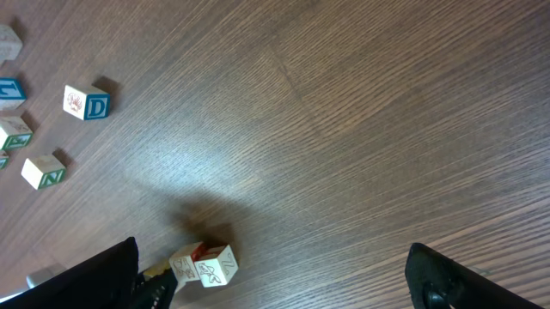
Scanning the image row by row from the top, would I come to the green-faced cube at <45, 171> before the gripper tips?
Yep

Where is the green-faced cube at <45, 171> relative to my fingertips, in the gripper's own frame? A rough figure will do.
0.28m to the left / 0.09m down / 0.23m forward

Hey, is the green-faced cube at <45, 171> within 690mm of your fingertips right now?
Yep

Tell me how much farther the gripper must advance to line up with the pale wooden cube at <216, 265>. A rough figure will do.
0.14m

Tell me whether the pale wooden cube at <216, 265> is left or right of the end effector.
Left

